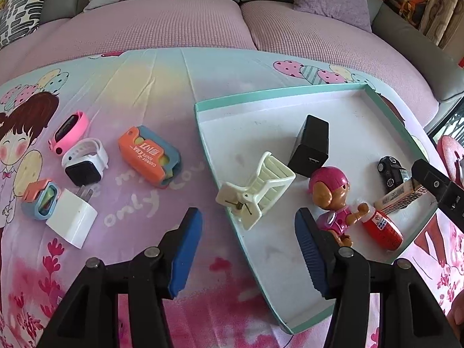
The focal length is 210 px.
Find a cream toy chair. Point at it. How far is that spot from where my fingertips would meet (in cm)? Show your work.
Where the fingertips would meet: at (246, 213), depth ≈ 13.1 cm
Cream toy chair: at (258, 189), depth ≈ 14.3 cm
Ahead = object depth − fingertip depth = 14.3 − 13.1 = 1.2 cm
Right of the fingertips ≈ 0.8 cm
Down from the fingertips ≈ -1.4 cm
Total distance = √(ahead² + right² + down²) = √(1.2² + 0.8² + (-1.4)²) = 2.0 cm
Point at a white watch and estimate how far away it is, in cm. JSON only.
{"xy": [85, 162], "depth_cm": 15.3}
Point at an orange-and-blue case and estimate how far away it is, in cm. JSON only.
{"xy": [148, 156], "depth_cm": 18.0}
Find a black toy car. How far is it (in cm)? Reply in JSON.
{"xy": [390, 169], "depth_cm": 21.6}
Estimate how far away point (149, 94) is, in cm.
24.7
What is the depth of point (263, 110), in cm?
25.7
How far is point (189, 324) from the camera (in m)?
0.122
